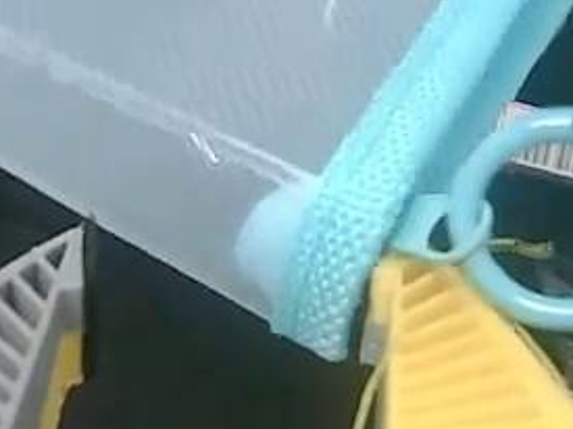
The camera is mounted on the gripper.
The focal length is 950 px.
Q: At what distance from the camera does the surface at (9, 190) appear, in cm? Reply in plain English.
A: Its depth is about 25.4 cm.
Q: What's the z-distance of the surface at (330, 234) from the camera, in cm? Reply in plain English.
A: 13.8 cm from the camera.
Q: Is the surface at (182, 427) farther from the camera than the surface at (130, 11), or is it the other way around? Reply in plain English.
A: the surface at (182, 427)
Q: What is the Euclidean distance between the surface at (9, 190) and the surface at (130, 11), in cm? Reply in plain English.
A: The distance is about 7.9 cm.
